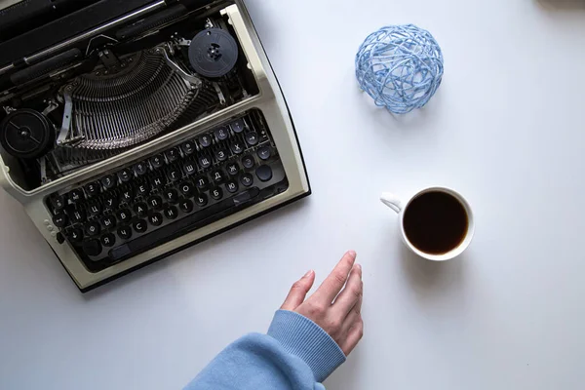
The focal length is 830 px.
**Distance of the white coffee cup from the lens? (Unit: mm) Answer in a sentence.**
The depth is 879 millimetres.

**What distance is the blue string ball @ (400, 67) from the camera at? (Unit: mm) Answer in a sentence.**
It's 933 millimetres away.

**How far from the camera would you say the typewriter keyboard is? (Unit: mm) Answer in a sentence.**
Its depth is about 915 millimetres.

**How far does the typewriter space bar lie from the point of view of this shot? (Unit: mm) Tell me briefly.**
929 millimetres.

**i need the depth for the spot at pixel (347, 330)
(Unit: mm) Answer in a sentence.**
I'd estimate 889 millimetres.

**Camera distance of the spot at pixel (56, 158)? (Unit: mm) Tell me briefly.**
897 millimetres from the camera.

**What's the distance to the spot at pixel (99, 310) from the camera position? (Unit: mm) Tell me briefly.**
956 millimetres or so.

